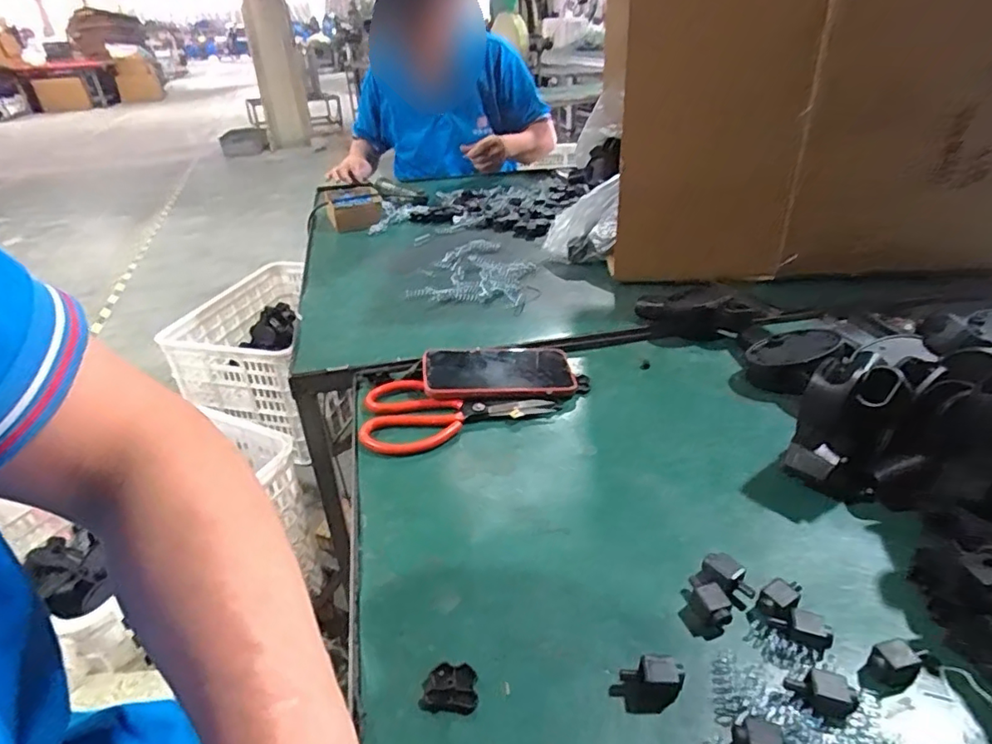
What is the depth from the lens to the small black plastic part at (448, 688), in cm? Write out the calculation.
Edge pixels: (419, 699), (478, 699)
Real size parallel to the image plane ≈ 3.6 cm
Size in pixels = 478 - 419 = 59 px
Focal length ≈ 560 px
Distance = focal length × real size / size in pixels = 560 × 3.6 / 59 = 34.2 cm
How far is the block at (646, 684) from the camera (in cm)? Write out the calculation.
Edge pixels: (609, 687), (682, 687)
Real size parallel to the image plane ≈ 4.3 cm
Size in pixels = 682 - 609 = 73 px
Distance = focal length × real size / size in pixels = 560 × 4.3 / 73 = 33.0 cm
